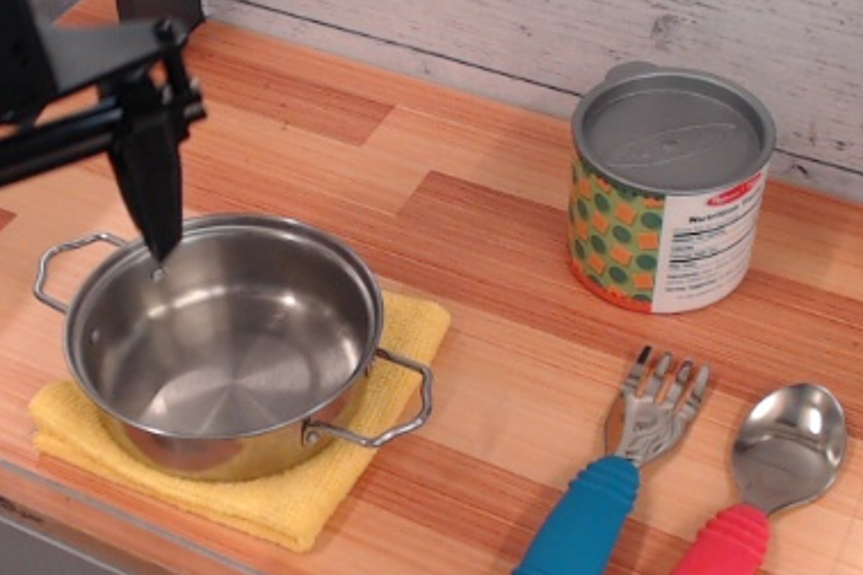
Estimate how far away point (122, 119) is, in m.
0.378
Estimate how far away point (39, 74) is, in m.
0.354
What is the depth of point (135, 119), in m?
0.372
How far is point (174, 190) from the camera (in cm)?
38.9
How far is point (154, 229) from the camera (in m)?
0.396
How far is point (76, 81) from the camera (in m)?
0.361
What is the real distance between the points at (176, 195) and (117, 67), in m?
0.042
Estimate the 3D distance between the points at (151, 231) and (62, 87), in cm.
5.3
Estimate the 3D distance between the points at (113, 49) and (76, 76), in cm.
1.4
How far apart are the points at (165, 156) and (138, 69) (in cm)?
2.5
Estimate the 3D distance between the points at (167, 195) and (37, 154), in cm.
3.7
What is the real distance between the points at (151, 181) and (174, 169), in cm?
0.7
